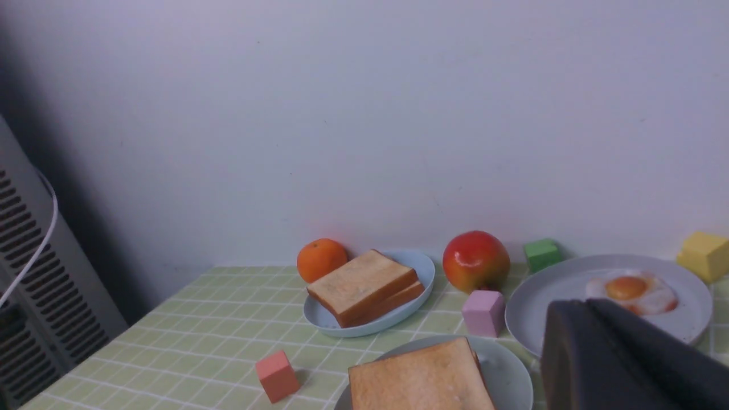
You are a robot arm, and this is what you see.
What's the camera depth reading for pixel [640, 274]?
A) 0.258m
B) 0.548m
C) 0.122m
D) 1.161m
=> B) 0.548m
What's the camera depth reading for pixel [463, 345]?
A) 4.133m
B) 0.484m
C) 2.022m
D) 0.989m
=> B) 0.484m
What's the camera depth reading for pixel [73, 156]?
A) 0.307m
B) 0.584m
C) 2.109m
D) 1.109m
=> D) 1.109m
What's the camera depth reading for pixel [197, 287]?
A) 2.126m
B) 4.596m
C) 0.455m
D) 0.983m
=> D) 0.983m
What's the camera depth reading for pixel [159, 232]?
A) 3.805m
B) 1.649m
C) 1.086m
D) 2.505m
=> C) 1.086m
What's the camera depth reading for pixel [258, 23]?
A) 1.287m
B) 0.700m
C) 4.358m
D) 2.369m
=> B) 0.700m
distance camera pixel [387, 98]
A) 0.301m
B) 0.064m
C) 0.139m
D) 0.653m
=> D) 0.653m
